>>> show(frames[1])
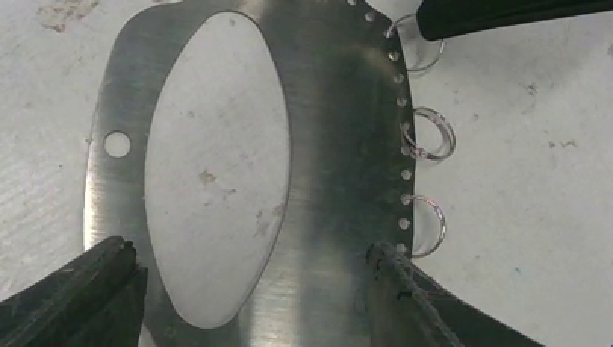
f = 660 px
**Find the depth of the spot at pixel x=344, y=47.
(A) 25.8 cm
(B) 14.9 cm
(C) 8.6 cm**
A

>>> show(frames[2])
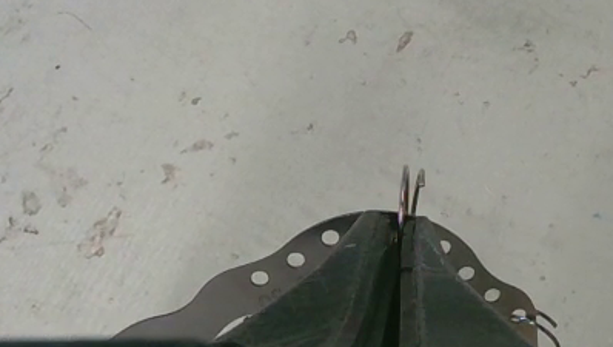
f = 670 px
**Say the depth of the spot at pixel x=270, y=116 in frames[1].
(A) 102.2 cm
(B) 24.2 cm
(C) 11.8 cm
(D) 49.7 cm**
B

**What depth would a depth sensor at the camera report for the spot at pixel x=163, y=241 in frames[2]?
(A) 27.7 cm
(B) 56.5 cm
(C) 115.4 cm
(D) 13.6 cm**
A

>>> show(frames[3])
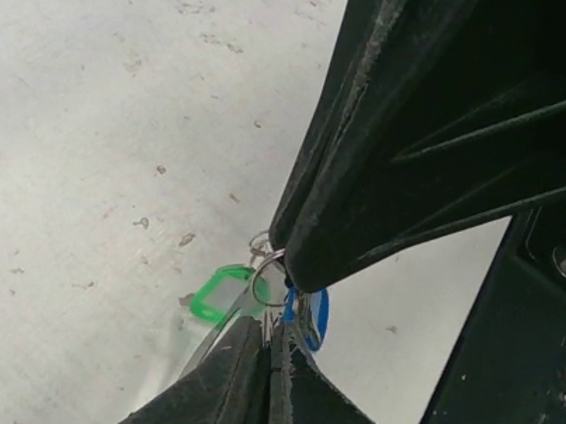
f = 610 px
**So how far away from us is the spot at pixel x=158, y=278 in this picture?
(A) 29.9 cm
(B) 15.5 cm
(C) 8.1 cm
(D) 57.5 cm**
A

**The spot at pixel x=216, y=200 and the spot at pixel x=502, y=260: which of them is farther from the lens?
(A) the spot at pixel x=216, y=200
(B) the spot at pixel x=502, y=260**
B

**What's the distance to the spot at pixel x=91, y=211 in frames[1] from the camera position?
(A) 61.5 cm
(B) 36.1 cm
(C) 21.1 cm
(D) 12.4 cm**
C

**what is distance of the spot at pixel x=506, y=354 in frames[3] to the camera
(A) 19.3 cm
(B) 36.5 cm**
B

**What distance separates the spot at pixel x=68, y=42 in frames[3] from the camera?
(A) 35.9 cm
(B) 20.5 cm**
A

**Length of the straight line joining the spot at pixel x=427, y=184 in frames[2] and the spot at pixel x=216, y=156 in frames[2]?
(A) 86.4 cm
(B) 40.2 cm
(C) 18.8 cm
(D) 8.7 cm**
D

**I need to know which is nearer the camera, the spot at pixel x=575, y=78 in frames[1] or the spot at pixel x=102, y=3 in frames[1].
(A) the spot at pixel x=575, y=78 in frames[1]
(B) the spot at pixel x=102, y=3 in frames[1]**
B

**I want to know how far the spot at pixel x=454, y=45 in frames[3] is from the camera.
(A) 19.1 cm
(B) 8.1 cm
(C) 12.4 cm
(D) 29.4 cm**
C

